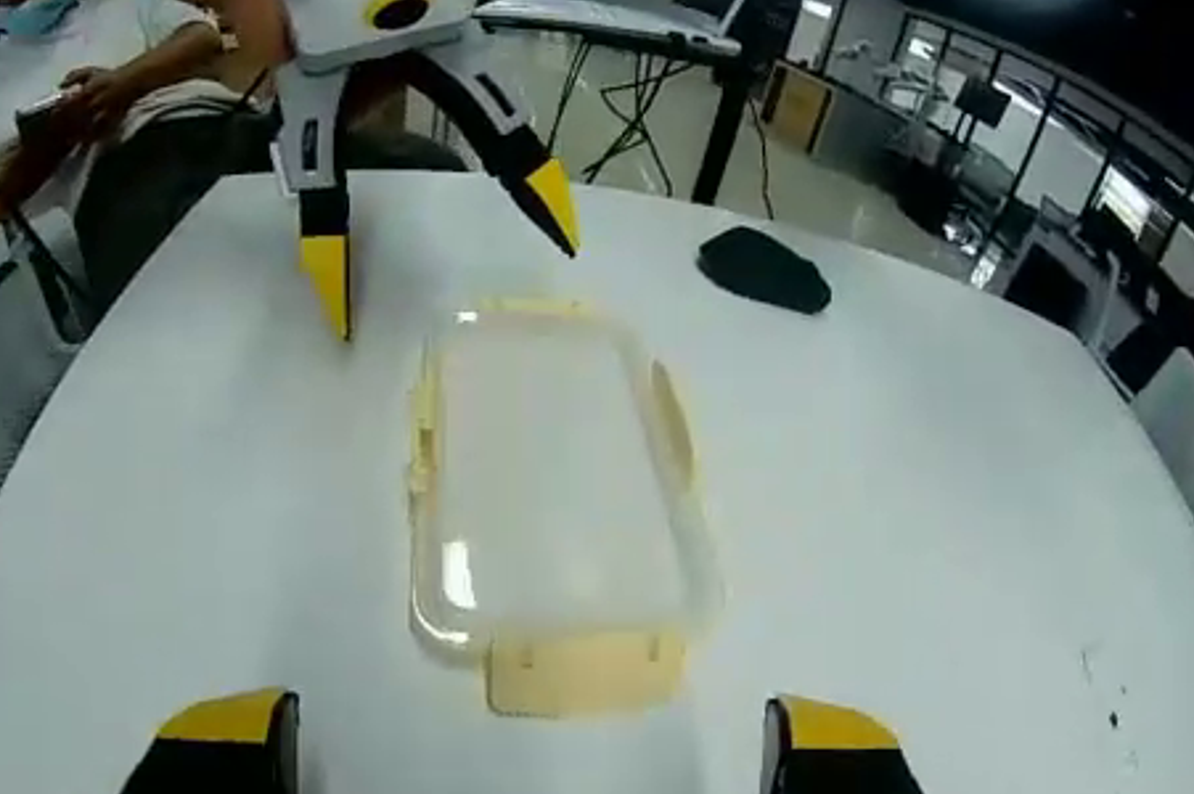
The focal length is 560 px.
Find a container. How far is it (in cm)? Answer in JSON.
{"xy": [557, 483], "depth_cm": 22.3}
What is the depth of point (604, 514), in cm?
21.5
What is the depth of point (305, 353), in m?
0.256
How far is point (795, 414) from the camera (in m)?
0.277
